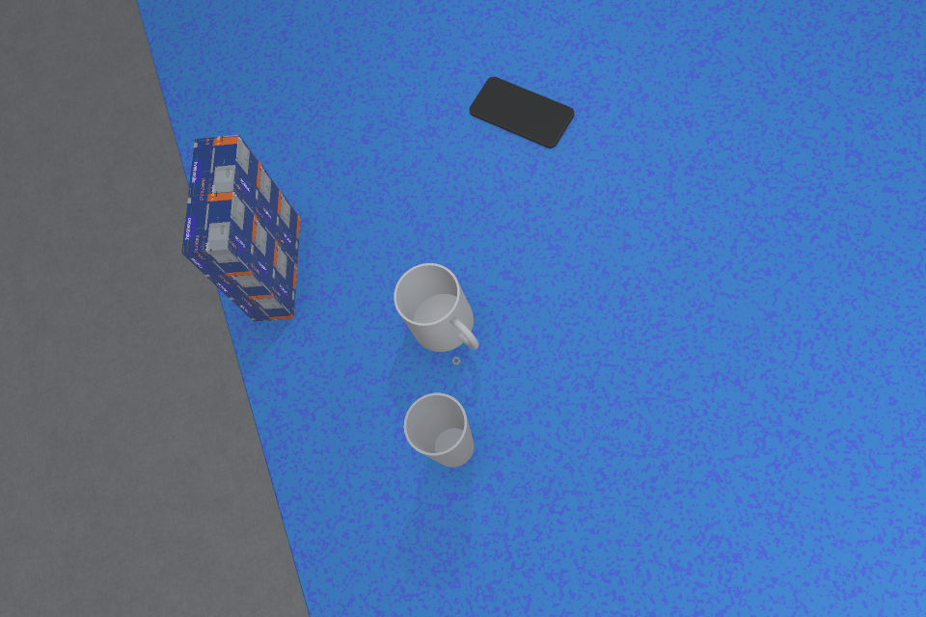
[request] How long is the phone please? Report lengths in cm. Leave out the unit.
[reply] 14
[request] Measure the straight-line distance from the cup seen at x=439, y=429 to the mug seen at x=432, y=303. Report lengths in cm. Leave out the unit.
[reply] 18
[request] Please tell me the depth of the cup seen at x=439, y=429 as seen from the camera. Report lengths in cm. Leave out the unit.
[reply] 130
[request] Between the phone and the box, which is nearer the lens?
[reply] box
